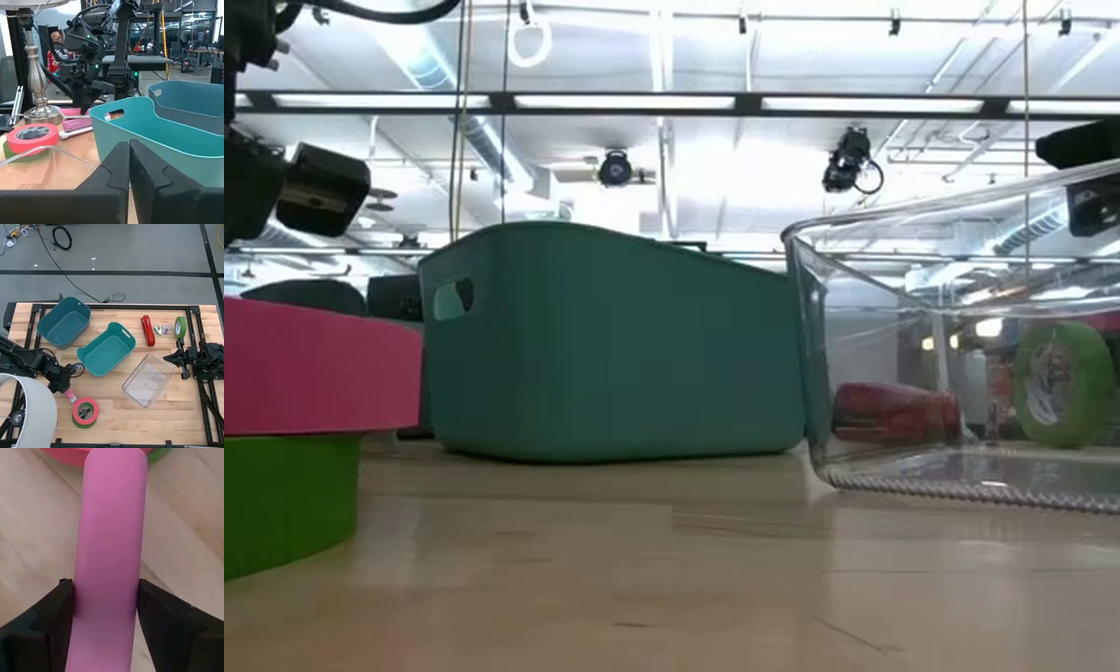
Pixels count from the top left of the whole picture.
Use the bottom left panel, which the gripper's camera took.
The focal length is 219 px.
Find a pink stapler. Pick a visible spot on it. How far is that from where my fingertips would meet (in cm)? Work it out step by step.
Where the fingertips would meet: pixel (106, 591), depth: about 11.0 cm
Pink stapler: pixel (109, 531), depth: about 9.9 cm
Ahead = object depth - fingertip depth = 9.9 - 11.0 = -1.1 cm
Right of the fingertips: about 0.0 cm
Down from the fingertips: about -2.9 cm
Distance = sqrt(ahead^2 + right^2 + down^2) = sqrt((-1.1)^2 + 0.0^2 + (-2.9)^2) = 3.1 cm
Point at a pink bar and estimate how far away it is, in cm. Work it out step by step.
Pixel: (109, 545)
Opposite edges: (77, 556), (140, 562)
Apparent span = sqrt((140 - 77)^2 + (562 - 556)^2) = 63 px
Real span: about 2.9 cm
Distance from the camera = focal length * real span / apparent span = 219 * 2.9 / 63 = 10.1 cm
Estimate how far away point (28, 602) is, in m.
0.172
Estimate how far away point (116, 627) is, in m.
0.099
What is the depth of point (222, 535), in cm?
17.5
